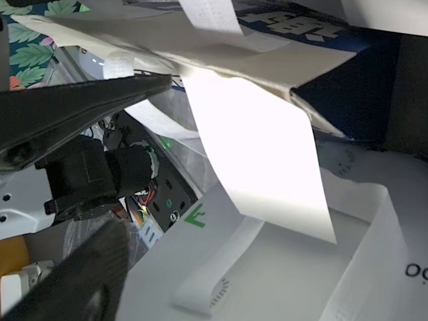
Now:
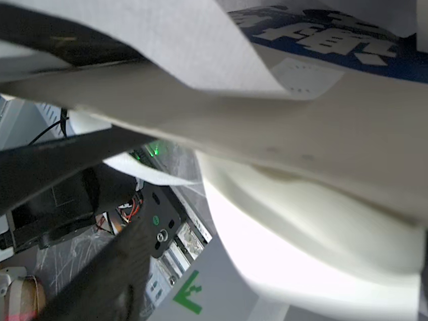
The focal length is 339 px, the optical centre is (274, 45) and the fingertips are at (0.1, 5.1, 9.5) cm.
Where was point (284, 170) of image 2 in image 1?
[230, 73]
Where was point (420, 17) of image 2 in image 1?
out of view
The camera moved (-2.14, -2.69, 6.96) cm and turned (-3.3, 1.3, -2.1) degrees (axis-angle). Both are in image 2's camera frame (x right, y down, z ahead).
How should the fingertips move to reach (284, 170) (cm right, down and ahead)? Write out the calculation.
Match in image 1: (230, 73)
Lens distortion: small
Corrected for the turn = (230, 73) rotated by (3.3, -1.3, 2.1) degrees = (222, 52)
Parallax in y = 52 - 170 = -118 px
Pixels from centre = 52 - 45 = 7 px
Depth = (focal length * move down - pixels from centre * move ahead) / parallax = (339 * (-2.69) - 7 * 6.96) / (-118) = (-911.91 - 48.72) / (-118) = -960.63 / (-118) = 8.1 cm
Right of the camera: about 0.3 cm
Down from the camera: about 2.8 cm
Offset = (right, down, depth) - fingertips = (0.3, 2.8, 8.1) - (0.1, 5.1, 9.5) = (0.2, -2.3, -1.4) cm
If I closed now, would that point be between the fingertips? no
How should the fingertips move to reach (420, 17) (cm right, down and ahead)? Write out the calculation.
Match in image 1: out of view, so can't triangulate
Depth: about 13.3 cm
Right of the camera = (x - centre x) * depth / focal length = (420 - 274) * 13.3 / 339 = 5.7 cm
Down from the camera = (y - centre y) * depth / focal length = (17 - 45) * 13.3 / 339 = -1.1 cm
Offset = (right, down, depth) - fingertips = (5.7, -1.1, 13.3) - (0.1, 5.1, 9.5) = (5.6, -6.2, 3.8) cm
If I closed now, would that point be between the fingertips? no
